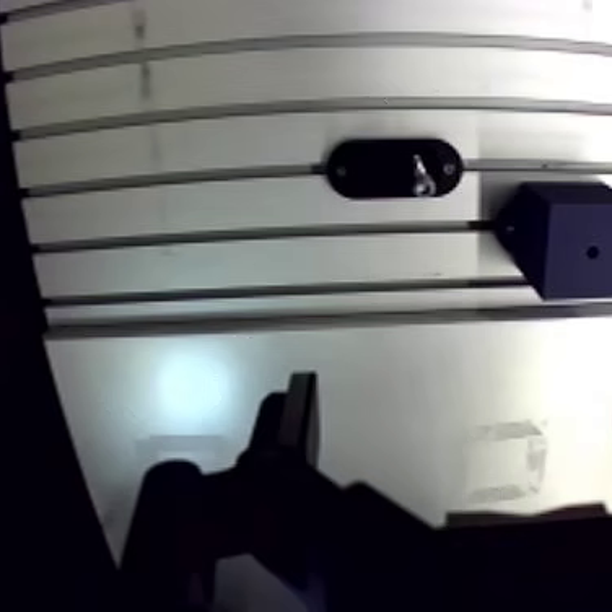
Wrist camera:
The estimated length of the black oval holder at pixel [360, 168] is 0.109 m.
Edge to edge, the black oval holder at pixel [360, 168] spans 0.045 m.
